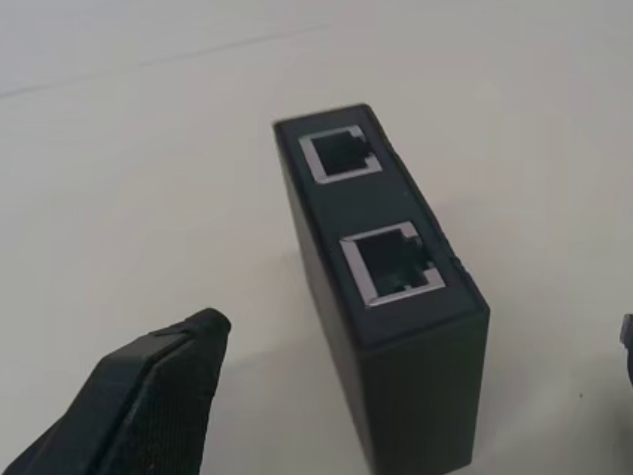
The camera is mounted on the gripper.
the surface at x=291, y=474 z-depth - 10.3 cm.
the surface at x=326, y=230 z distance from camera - 9.3 cm.
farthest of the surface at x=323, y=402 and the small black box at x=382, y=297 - The surface at x=323, y=402.
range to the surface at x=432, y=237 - 8.8 cm.
